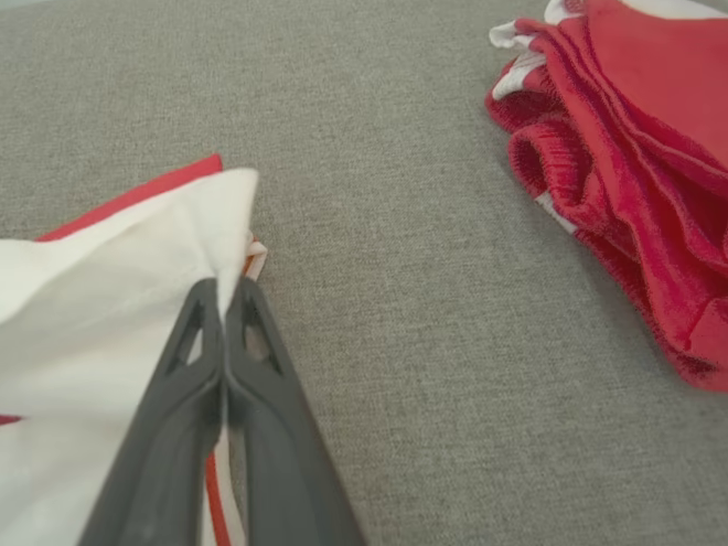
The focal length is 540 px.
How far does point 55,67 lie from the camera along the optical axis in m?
0.259

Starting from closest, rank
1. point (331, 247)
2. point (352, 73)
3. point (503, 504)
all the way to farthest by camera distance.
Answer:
point (503, 504) → point (331, 247) → point (352, 73)

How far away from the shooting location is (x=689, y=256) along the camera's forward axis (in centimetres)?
16.4

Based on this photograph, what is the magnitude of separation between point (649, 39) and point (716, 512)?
0.475ft

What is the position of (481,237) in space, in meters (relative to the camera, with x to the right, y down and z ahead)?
(0.040, -0.012, 0.202)

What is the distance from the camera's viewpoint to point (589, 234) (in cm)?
19.9

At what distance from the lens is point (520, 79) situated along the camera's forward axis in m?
0.213

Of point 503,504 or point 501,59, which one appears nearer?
point 503,504

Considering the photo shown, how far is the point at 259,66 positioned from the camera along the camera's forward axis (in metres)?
0.259

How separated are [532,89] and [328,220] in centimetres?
8.7

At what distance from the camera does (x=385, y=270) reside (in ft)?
0.626

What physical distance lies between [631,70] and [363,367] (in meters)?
0.124

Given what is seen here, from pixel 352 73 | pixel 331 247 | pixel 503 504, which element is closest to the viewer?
pixel 503 504

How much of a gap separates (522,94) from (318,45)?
0.106 m

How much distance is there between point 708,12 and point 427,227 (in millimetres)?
127

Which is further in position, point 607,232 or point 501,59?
point 501,59

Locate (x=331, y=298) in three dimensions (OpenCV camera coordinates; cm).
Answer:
(-1.1, 0.8, 18.3)

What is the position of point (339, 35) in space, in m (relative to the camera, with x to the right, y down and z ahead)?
(-0.013, -0.120, 0.279)

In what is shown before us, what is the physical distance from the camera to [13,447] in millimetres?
139

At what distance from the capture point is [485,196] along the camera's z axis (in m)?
0.213

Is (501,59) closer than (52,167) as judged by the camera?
No

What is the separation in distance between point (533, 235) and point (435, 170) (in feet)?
0.143

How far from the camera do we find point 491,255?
198 millimetres
